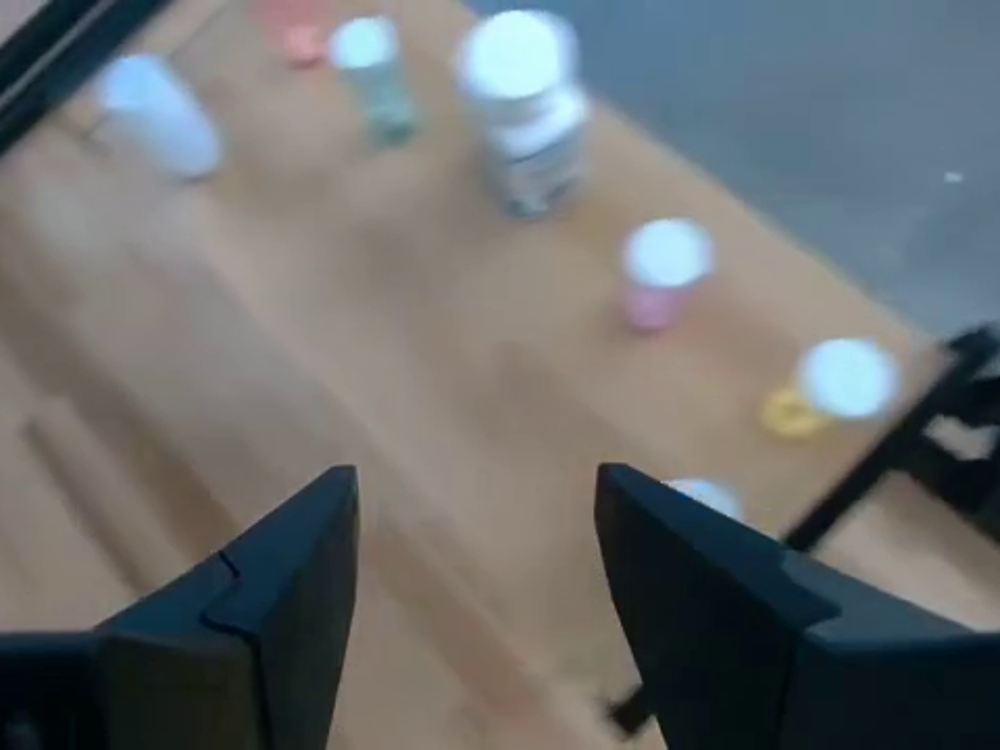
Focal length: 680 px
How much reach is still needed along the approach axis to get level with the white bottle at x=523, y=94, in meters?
Still 0.172 m.

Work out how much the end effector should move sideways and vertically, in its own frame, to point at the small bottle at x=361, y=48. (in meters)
Aligning the claw with the small bottle at x=361, y=48 in the end effector's frame takes 0.039 m to the left and 0.086 m up.

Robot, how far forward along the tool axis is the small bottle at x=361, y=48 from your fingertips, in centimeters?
Still 22.7 cm.

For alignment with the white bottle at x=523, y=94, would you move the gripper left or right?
Right, no doubt.

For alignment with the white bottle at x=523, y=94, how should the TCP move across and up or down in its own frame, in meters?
It's 0.025 m to the right and 0.065 m up.

